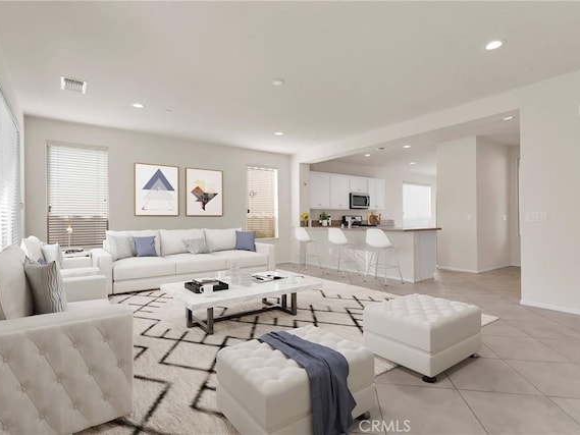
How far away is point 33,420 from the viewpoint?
1.41 m

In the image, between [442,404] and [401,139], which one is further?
[401,139]

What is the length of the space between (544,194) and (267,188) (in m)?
5.08

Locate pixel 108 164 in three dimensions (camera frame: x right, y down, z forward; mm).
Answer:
(-3124, -912, 5353)

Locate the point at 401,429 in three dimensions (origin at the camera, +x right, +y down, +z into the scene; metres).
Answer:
(0.58, 1.11, 1.68)

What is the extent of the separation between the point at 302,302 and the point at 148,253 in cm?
264

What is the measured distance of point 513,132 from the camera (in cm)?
597

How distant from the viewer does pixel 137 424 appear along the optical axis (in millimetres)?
1675

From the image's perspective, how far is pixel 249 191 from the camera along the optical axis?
23.4 ft

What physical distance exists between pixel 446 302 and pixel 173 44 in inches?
128

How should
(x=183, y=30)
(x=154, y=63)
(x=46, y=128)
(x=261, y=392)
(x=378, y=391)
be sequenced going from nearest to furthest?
(x=261, y=392), (x=378, y=391), (x=183, y=30), (x=154, y=63), (x=46, y=128)

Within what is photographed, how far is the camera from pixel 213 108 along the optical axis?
447 cm

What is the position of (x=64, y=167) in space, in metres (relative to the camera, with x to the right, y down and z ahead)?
(-3.63, -0.80, 4.99)

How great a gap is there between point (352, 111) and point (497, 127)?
9.21 ft

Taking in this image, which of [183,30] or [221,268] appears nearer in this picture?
[183,30]

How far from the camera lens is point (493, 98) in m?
4.19

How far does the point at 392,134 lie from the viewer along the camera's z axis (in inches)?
215

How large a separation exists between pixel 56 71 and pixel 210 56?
1.72 meters

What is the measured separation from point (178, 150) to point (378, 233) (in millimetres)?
4045

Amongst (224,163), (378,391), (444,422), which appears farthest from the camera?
(224,163)

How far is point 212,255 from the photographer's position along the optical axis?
17.8ft

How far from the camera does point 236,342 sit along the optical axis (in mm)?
2772

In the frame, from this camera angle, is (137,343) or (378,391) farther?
(137,343)
